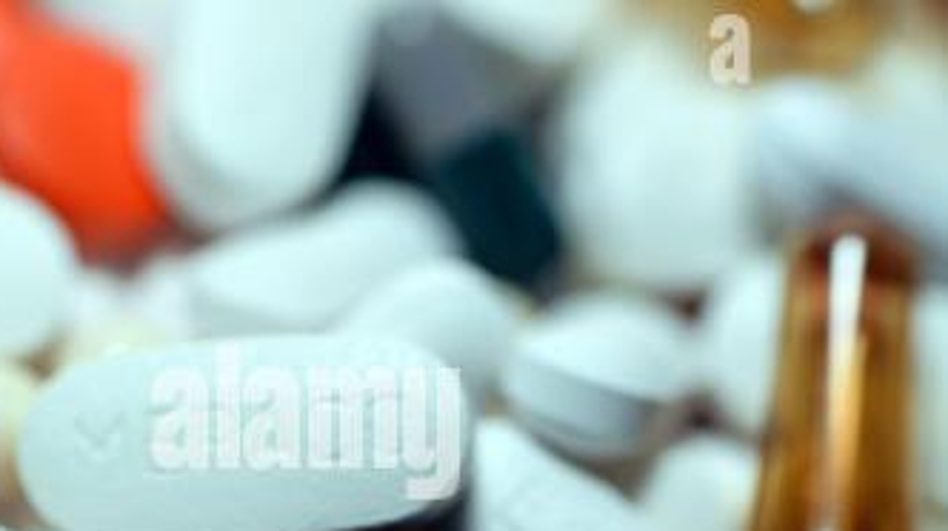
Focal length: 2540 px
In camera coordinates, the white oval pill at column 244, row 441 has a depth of 10.7 cm.
